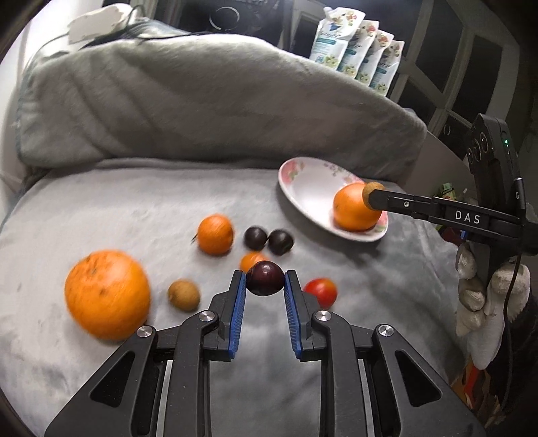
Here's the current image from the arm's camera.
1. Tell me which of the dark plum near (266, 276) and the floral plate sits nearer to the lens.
the dark plum
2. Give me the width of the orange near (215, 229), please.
About 35 millimetres, judging by the image.
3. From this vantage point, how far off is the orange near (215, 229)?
About 180 millimetres.
